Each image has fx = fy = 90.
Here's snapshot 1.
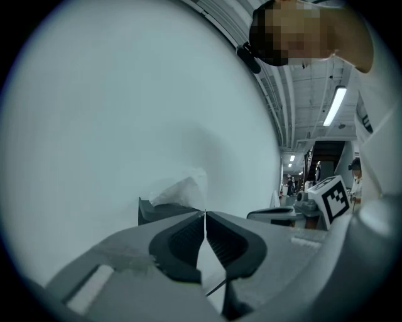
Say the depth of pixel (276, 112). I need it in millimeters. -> The depth is 1613 millimetres.
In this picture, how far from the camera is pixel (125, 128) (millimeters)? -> It's roughly 195 millimetres from the lens.
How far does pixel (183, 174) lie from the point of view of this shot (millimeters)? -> Approximately 321 millimetres.
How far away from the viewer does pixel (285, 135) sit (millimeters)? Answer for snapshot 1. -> About 2281 millimetres.
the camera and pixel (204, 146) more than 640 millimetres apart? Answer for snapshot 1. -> No
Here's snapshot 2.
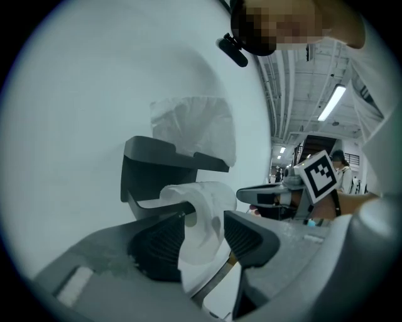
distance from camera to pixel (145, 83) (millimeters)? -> I'd estimate 123 millimetres.
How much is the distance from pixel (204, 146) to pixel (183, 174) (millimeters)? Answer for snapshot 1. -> Just about 148 millimetres.
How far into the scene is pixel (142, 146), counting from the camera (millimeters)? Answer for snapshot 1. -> 227 millimetres or so.
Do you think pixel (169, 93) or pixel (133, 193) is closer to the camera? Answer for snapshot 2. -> That would be pixel (133, 193).
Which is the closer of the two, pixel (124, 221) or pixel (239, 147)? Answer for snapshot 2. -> Pixel (124, 221) is in front.
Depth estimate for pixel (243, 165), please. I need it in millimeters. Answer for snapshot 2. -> Pixel (243, 165) sits about 579 millimetres away.
